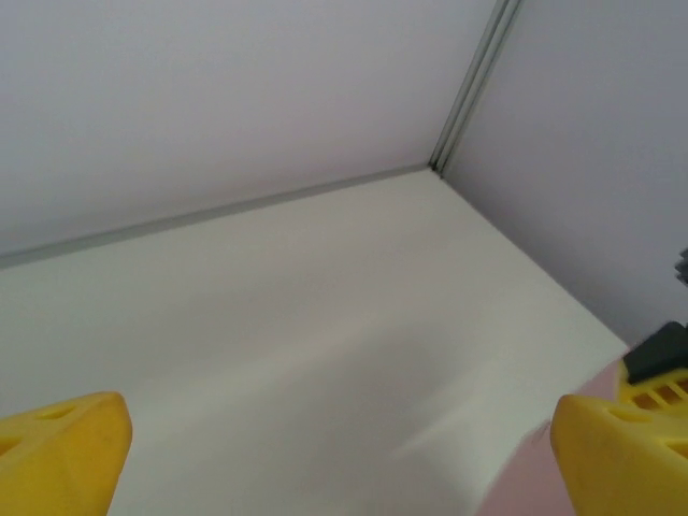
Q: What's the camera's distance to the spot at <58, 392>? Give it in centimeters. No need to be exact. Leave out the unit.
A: 45
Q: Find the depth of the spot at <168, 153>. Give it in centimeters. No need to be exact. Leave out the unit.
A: 60
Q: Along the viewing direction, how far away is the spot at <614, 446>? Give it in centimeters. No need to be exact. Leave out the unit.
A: 7
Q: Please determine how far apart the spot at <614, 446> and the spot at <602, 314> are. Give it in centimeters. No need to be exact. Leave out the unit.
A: 82
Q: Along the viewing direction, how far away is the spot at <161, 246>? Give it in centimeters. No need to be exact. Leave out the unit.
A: 62
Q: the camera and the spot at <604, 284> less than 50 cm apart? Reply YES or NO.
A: NO.
